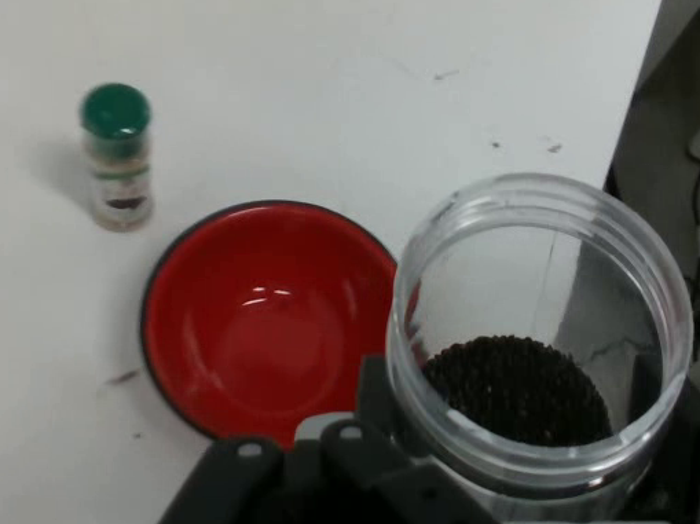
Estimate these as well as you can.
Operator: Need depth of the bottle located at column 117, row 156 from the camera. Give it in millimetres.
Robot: 458mm or so.
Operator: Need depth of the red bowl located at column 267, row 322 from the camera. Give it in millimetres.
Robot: 517mm or so.
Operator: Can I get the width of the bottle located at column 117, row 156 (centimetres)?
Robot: I'd put it at 3.5cm.
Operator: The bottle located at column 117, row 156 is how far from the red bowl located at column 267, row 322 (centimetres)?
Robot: Around 13.2cm, point to point.
